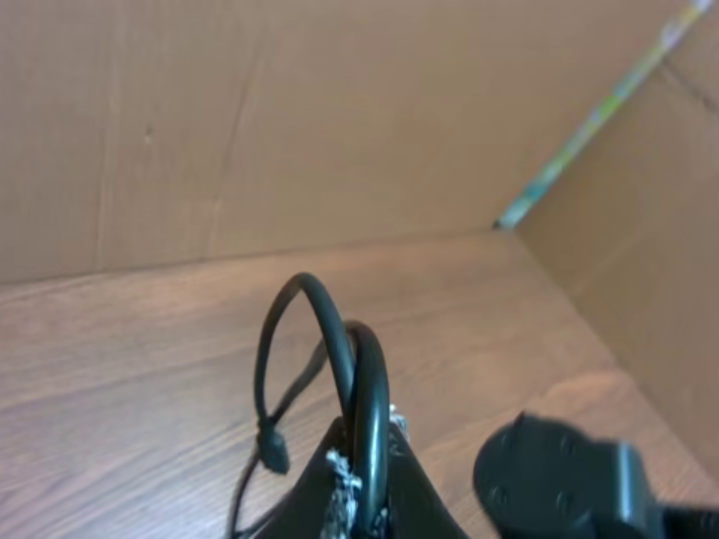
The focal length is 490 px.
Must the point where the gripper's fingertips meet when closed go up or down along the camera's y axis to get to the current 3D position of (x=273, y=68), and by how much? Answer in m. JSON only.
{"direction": "up", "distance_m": 0.261}

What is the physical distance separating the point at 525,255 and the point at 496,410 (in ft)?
1.508

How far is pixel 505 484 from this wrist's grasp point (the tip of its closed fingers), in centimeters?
14.3

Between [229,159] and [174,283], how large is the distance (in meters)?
0.204

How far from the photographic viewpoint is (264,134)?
2.019 feet

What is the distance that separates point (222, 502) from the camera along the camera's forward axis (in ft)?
1.767

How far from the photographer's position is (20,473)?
1.594 feet

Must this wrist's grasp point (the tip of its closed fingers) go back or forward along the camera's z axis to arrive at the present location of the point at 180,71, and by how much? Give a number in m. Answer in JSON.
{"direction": "forward", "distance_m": 0.407}

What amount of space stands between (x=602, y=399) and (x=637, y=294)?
0.223 metres

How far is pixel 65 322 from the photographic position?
0.602 meters

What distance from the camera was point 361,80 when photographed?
0.619 m

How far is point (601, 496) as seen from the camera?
0.617 ft

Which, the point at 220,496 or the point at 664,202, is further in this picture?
the point at 664,202

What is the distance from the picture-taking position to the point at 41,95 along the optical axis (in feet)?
1.506

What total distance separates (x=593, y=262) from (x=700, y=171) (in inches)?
10.36

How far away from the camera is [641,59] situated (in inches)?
34.16

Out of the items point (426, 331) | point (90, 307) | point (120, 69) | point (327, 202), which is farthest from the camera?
point (426, 331)

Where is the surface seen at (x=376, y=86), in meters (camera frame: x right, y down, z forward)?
(0.023, -0.240, 0.636)

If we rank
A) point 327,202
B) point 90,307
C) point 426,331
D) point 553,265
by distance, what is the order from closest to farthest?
point 90,307, point 327,202, point 426,331, point 553,265

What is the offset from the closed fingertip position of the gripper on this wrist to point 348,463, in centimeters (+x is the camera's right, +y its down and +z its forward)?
(-0.3, -0.3, -1.7)

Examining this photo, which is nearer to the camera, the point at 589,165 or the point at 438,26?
the point at 438,26

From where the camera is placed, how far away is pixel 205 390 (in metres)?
0.615

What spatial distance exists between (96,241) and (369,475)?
2.115 feet

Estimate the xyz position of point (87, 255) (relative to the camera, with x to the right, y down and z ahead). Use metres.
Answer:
(-0.350, -0.018, 0.633)

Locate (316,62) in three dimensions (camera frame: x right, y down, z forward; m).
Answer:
(-0.050, -0.242, 0.568)

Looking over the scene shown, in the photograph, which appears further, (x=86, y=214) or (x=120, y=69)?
(x=86, y=214)

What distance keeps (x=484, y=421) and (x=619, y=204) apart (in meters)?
0.532
